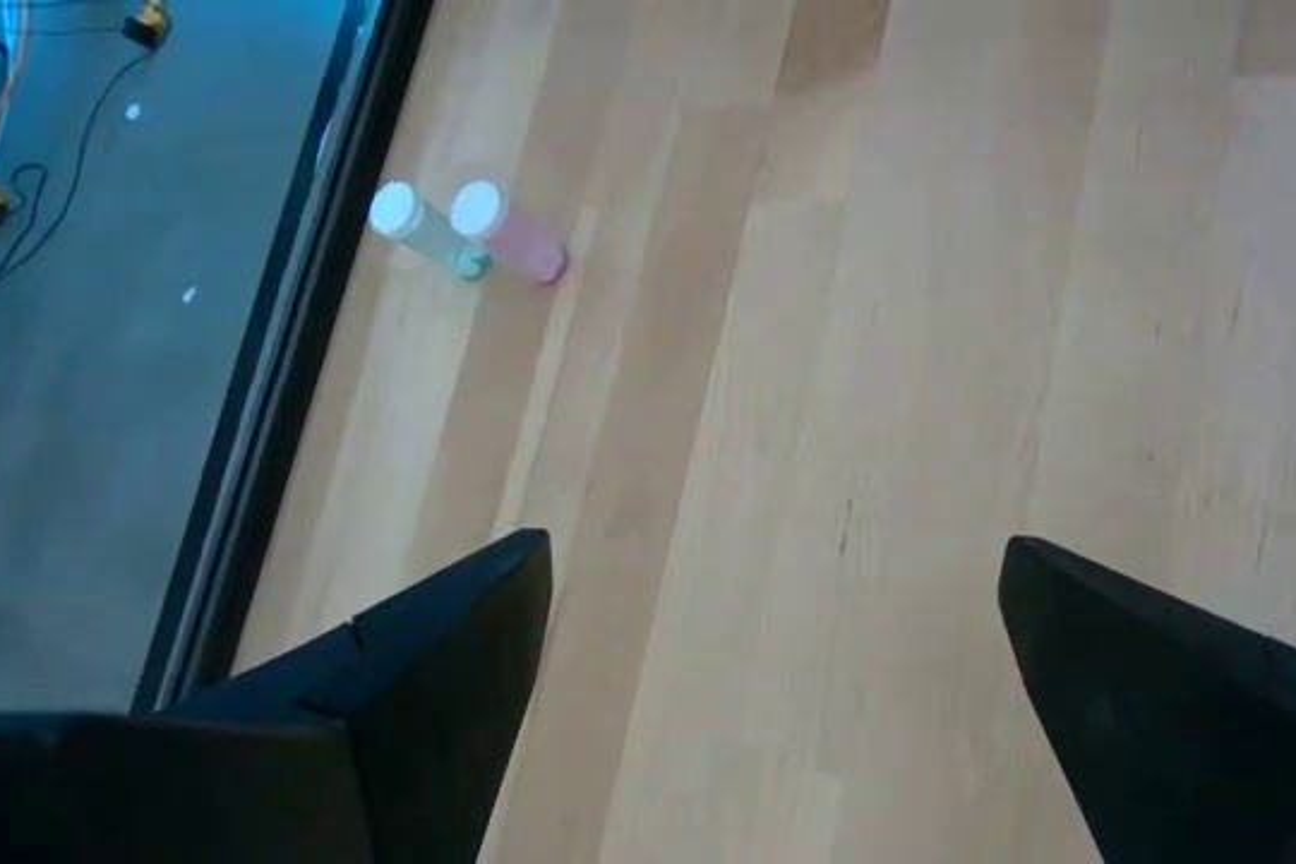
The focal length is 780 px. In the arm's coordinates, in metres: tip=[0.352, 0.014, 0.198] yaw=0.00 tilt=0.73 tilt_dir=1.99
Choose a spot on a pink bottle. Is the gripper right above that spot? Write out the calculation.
Pink bottle: pixel (522, 241)
Where the gripper would land: (927, 644)
Offset right in the image ~ -0.165 m
Offset up in the image ~ 0.185 m
Image right, in the arm's axes = (cos(yaw), sin(yaw)) = (cos(0.00), sin(0.00)) = (1.000, 0.000)
Image up, in the arm's axes = (-sin(yaw), cos(yaw)) = (0.000, 1.000)
Move = offset right * image right + offset up * image up = -0.165 * (1.000, 0.000) + 0.185 * (0.000, 1.000) = (-0.165, 0.185) m
Goal = tip + move = (0.352, 0.014) + (-0.165, 0.185) = (0.187, 0.199) m
Length of the move = sqrt((-0.165)**2 + 0.185**2) = 0.248 m
Lined up (within 0.02 m)? 0.248 >= 0.02, so no
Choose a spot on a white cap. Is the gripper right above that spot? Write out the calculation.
White cap: pixel (478, 212)
Where the gripper would land: (927, 644)
Offset right in the image ~ -0.171 m
Offset up in the image ~ 0.186 m
Image right, in the arm's axes = (cos(yaw), sin(yaw)) = (cos(0.00), sin(0.00)) = (1.000, 0.000)
Image up, in the arm's axes = (-sin(yaw), cos(yaw)) = (0.000, 1.000)
Move = offset right * image right + offset up * image up = -0.171 * (1.000, 0.000) + 0.186 * (0.000, 1.000) = (-0.171, 0.186) m
Goal = tip + move = (0.352, 0.014) + (-0.171, 0.186) = (0.181, 0.200) m
Length of the move = sqrt((-0.171)**2 + 0.186**2) = 0.253 m
Lined up (within 0.02 m)? 0.253 >= 0.02, so no
